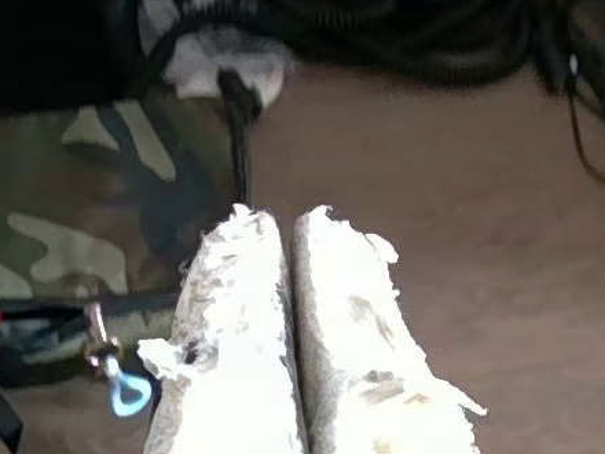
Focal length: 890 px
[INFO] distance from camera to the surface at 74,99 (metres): 0.957
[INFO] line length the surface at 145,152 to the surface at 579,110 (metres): 0.482
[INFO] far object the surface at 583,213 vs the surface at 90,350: surface at 583,213
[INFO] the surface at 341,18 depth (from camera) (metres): 0.986
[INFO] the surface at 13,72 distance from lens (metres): 0.922
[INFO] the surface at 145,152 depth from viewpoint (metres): 0.726
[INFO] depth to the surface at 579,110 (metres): 0.967
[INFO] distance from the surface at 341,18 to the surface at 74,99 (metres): 0.301
